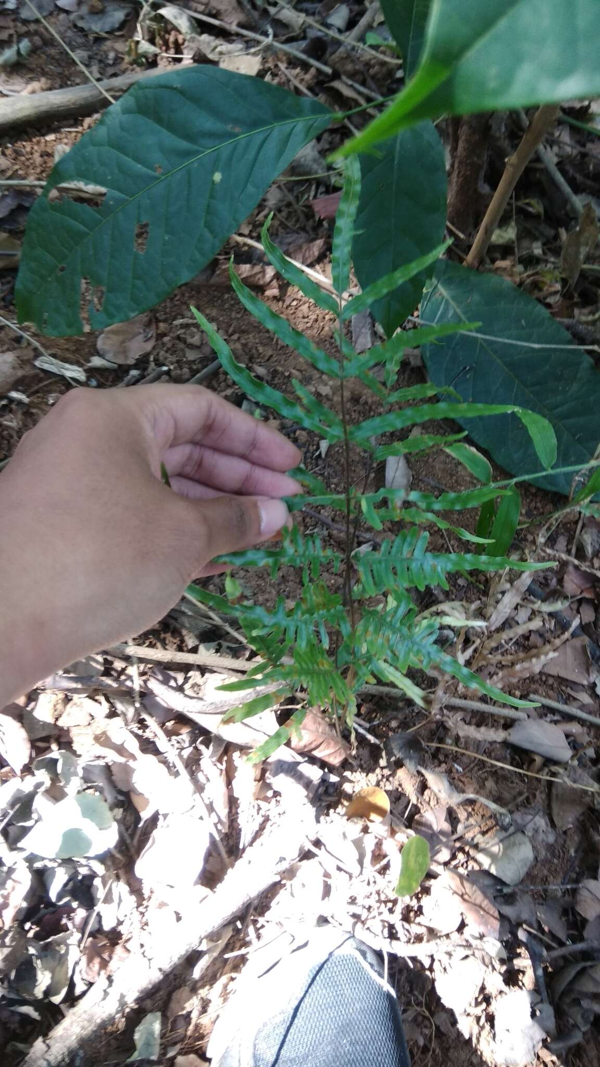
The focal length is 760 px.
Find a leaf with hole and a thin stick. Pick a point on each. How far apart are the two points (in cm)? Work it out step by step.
Leaf with hole: pixel (157, 191), depth ≈ 38.0 cm
Thin stick: pixel (511, 181), depth ≈ 40.9 cm
Offset across the image ≈ 18.6 cm
Depth offset = 40.9 - 38.0 = 2.9 cm
Straight-line distance = √(offset across the image² + depth offset²) = √(18.6² + 2.9²) = 18.8 cm
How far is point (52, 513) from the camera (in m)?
0.301
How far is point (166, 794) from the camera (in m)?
0.418
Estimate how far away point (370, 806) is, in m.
0.416
